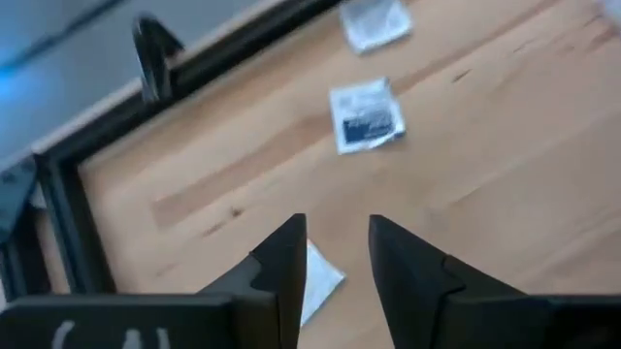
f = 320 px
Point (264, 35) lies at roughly 10.1 inches from the camera.
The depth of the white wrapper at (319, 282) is 8.7 inches.
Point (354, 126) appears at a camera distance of 9.4 inches.
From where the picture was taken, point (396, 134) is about 9.1 inches away.
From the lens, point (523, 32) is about 9.0 inches away.
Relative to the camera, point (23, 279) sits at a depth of 9.6 inches.
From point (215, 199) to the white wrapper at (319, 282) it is 4.1 inches.
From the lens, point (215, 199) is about 9.8 inches away.
